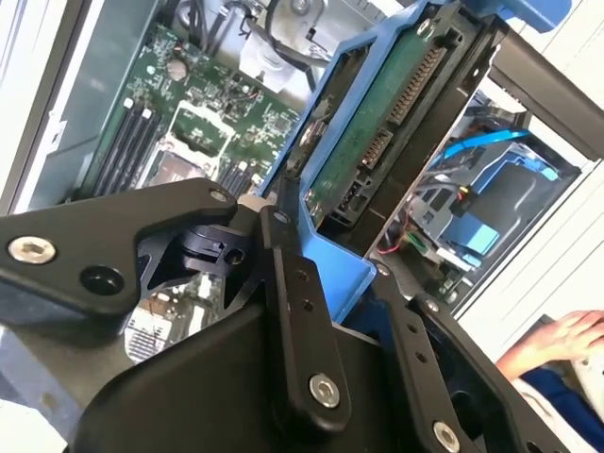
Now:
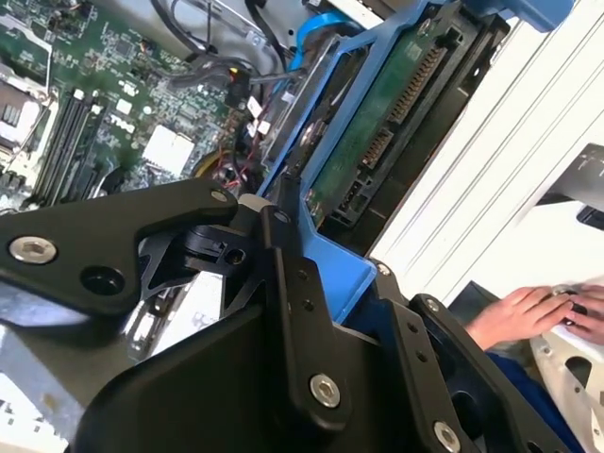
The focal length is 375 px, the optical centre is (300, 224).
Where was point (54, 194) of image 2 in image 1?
hidden
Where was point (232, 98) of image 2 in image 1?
hidden
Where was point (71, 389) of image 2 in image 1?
on the gripper
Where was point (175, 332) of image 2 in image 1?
hidden
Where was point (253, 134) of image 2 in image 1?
hidden
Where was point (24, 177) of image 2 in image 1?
hidden
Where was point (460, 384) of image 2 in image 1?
on the gripper
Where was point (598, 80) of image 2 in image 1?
out of view
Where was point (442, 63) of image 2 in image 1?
moved
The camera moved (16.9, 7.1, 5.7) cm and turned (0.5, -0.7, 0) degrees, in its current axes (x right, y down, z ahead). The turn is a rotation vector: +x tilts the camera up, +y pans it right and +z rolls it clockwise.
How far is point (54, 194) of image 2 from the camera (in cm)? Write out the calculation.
In image 1: hidden, so can't triangulate
Depth by eye ≈ 43.9 cm
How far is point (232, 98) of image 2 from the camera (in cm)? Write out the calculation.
In image 1: hidden, so can't triangulate
Depth by eye ≈ 41.6 cm
